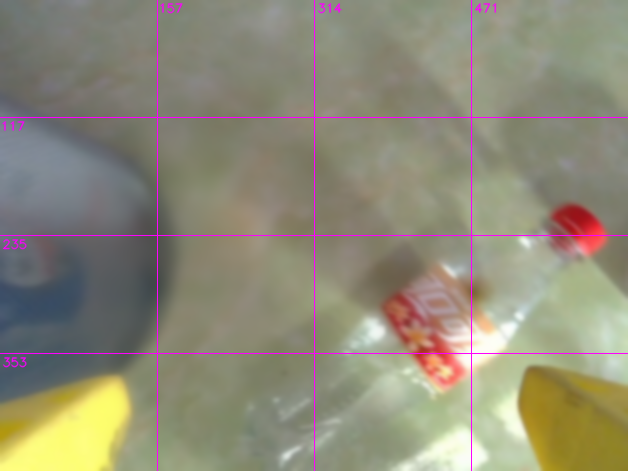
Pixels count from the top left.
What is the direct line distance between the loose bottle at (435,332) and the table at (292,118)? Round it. about 7in
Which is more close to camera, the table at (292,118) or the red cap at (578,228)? the red cap
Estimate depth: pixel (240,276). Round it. about 12in
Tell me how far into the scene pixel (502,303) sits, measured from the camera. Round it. about 8in
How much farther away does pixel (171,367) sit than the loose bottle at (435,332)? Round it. about 4in
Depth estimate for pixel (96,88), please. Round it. about 13in
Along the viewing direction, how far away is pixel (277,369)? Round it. about 11in
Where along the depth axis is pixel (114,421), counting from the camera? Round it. about 3in
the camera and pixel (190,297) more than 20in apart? no
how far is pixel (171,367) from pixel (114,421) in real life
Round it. about 9in
